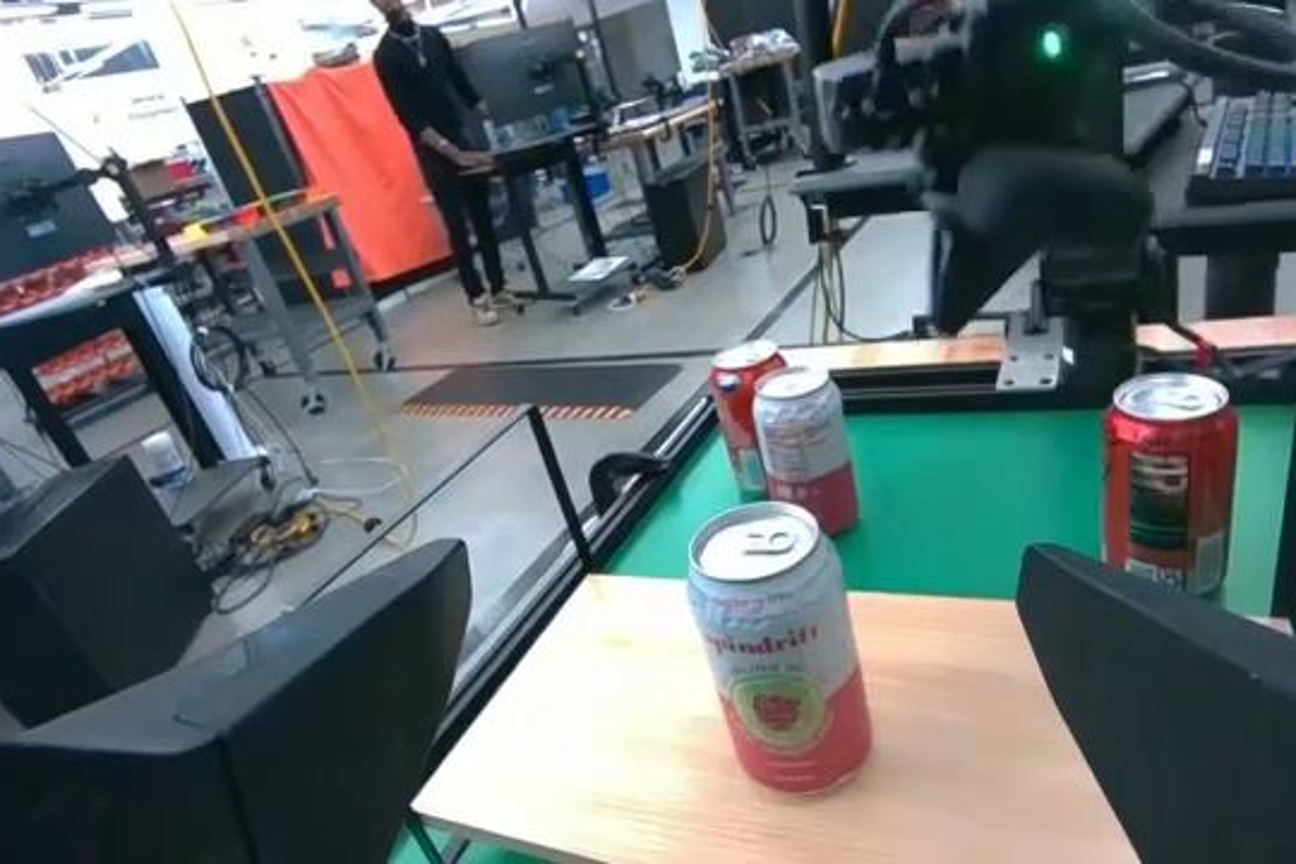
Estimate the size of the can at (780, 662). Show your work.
True size ≈ 13.2 cm
Edge pixels: (749, 505), (806, 792)
Size in pixels = sqrt((806 - 749)^2 + (792 - 505)^2) = 293 px
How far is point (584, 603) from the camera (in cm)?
52.0
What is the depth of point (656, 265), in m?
4.71
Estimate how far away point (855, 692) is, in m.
0.34
